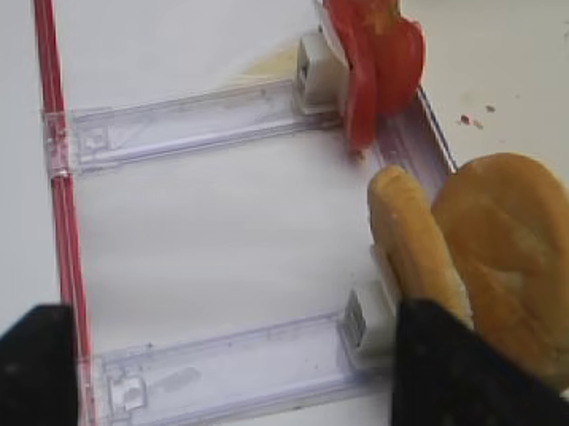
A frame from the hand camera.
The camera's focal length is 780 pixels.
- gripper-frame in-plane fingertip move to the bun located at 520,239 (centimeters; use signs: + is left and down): (-10.3, 5.1)
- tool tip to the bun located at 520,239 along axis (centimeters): 14.7
